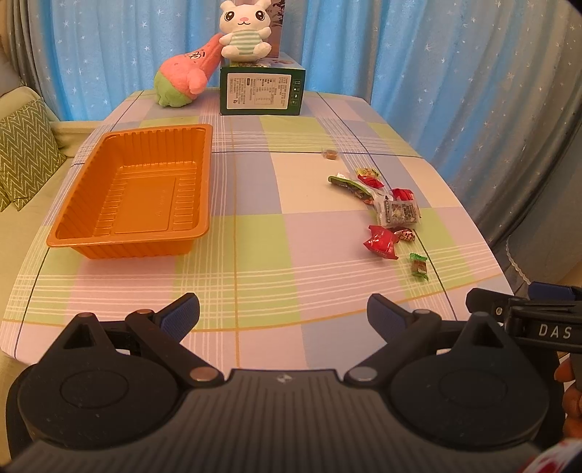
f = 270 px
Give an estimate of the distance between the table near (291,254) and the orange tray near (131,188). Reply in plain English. 29.4 cm
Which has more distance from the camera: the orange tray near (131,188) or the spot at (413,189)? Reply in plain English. The spot at (413,189), it's more distant.
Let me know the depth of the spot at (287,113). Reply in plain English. I'd estimate 65.5 cm.
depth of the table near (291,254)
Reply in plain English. Looks like 36.3 cm.
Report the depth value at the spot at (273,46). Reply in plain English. It's 63.0 cm away.
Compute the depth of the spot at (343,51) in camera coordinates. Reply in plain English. The spot at (343,51) sits about 81.4 cm away.
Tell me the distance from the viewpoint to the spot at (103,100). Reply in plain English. Looks like 100.5 cm.
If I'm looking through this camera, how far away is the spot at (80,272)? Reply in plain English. 29.0 cm.
